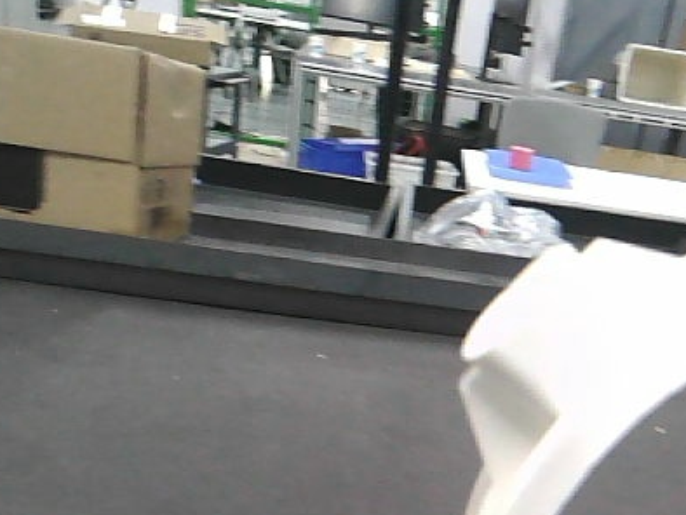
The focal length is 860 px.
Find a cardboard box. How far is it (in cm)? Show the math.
Position in the image: (16, 87)
Opposite edges: (50, 150), (67, 38)
Size in pixels = √((67 - 50)² + (150 - 38)²) = 113 px
Actual size ≈ 13.2 cm
Distance from the camera = focal length · actual size / size in pixels = 860 · 13.2 / 113 = 100.5 cm
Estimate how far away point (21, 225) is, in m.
1.035
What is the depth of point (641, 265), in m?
0.098
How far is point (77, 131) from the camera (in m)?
1.022
